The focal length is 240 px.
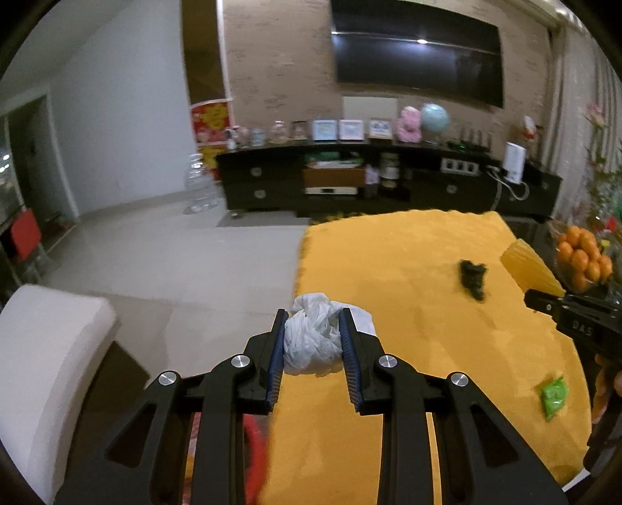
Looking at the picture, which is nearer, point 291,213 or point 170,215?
point 291,213

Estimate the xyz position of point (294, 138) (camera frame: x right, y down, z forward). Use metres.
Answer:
(-0.096, -0.673, 1.226)

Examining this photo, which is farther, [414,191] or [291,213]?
[291,213]

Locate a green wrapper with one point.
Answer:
[552, 394]

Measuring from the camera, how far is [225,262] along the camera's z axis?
3.700 ft

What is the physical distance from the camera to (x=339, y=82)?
1171mm

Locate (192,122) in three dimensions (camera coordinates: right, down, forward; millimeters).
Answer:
(-914, -1041, 1470)

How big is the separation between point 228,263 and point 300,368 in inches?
43.19

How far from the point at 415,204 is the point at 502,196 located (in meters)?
0.60

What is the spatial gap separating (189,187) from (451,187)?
1740 mm

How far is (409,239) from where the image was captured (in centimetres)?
49.2

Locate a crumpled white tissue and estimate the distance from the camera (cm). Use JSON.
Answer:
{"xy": [317, 340], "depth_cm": 10.1}

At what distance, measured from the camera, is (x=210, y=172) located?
1623mm

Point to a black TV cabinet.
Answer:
[369,183]

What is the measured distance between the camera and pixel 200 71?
1.21 meters

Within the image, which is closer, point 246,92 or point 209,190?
point 246,92

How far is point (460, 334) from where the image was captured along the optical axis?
29.3 cm

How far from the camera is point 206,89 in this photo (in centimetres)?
130.7

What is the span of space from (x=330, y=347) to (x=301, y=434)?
0.623ft

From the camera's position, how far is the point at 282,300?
91.1 centimetres

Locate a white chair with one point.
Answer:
[43,361]

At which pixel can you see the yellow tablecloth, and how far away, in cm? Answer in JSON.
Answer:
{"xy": [408, 272], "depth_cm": 41.1}
